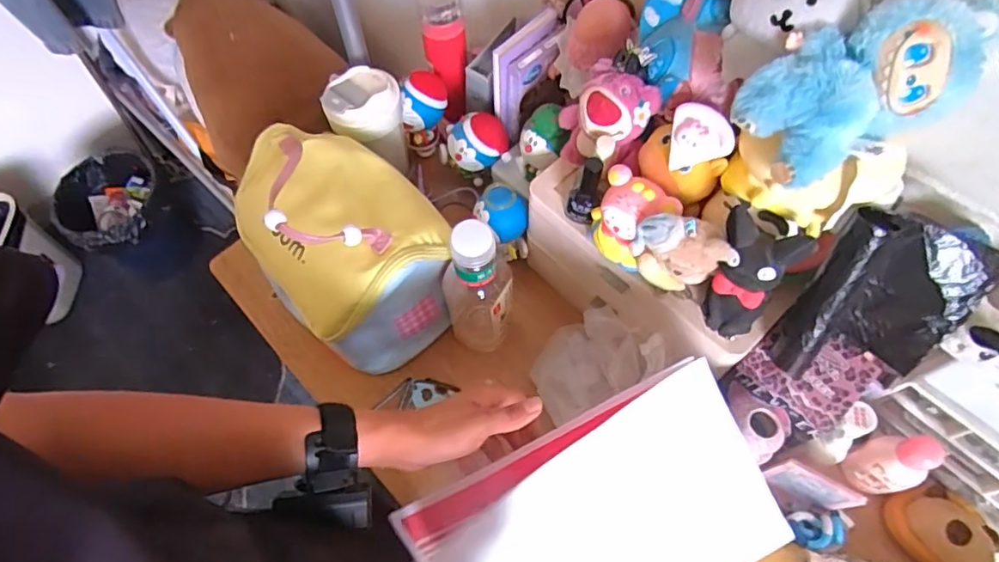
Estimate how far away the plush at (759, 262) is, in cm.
47.0
